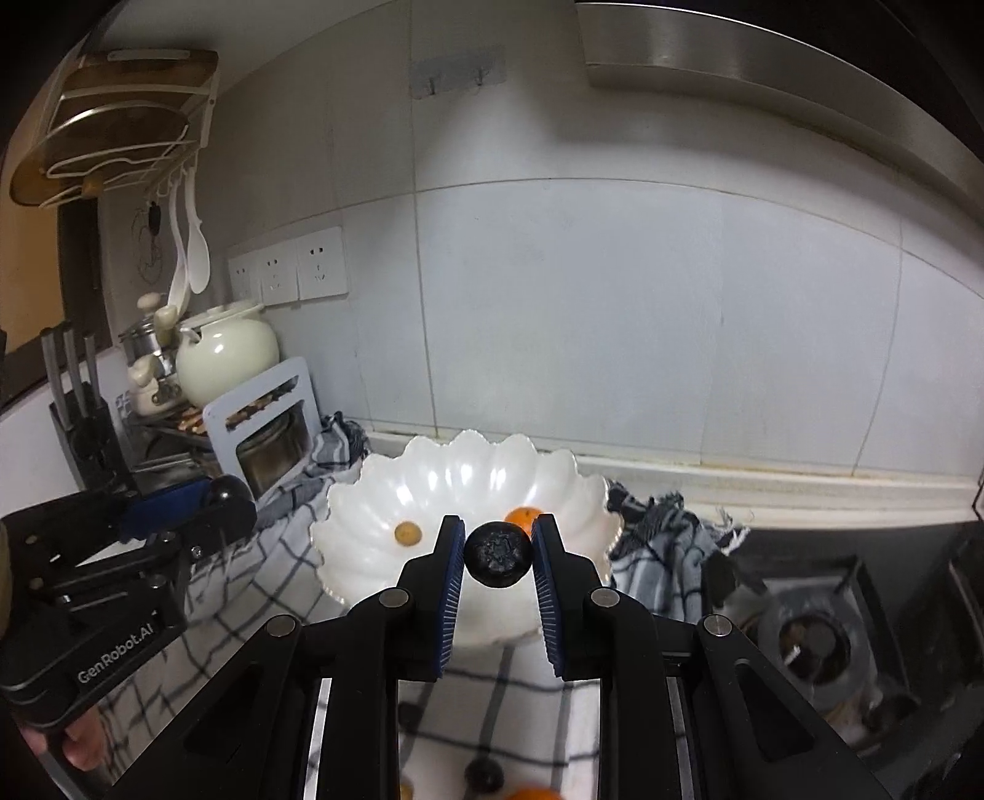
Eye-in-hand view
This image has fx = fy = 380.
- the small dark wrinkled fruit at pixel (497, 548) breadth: 2.1 cm.
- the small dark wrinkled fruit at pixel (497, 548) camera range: 10.8 cm.
